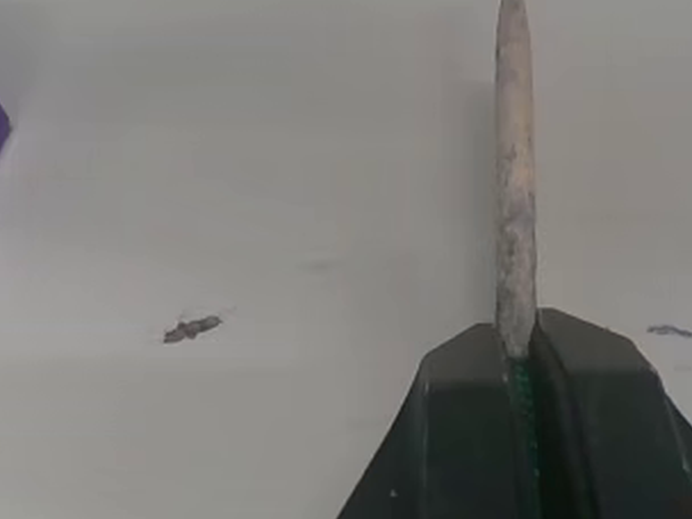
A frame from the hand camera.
real distance the spot at <640, 422> to the spot at <504, 426>	1.1 centimetres
real distance the spot at <5, 226> to the spot at <613, 342>	9.0 centimetres
real distance the spot at <613, 388> to the spot at <413, 435>	1.8 centimetres
camera-to-spot at <413, 435> distance	7.3 centimetres
the spot at <613, 388> range from camera	7.4 centimetres
the spot at <652, 415> depth estimate	7.1 centimetres
the spot at <613, 342> camera depth	8.3 centimetres
